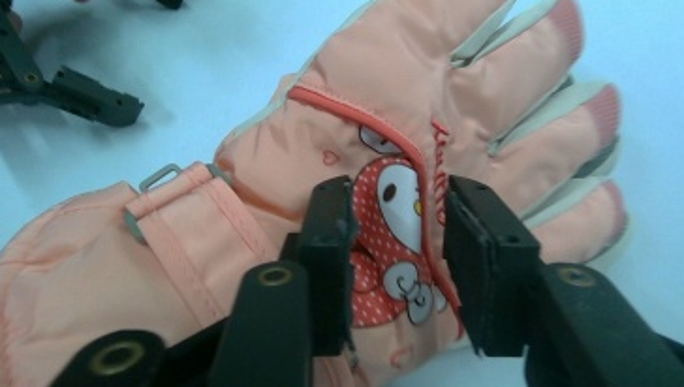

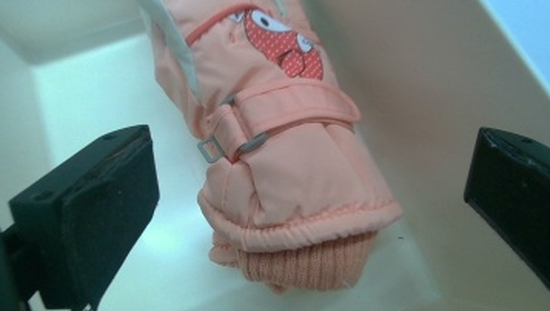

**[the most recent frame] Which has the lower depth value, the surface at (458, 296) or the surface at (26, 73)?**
The surface at (458, 296)

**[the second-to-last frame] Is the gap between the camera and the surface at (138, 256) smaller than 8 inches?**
Yes

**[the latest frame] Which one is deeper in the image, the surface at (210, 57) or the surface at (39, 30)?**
The surface at (39, 30)

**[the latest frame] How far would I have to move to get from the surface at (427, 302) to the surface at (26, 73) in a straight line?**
12.6 inches

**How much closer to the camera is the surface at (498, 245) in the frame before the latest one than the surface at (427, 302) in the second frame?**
5.4 inches

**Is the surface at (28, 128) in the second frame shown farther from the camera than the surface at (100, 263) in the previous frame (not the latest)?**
Yes

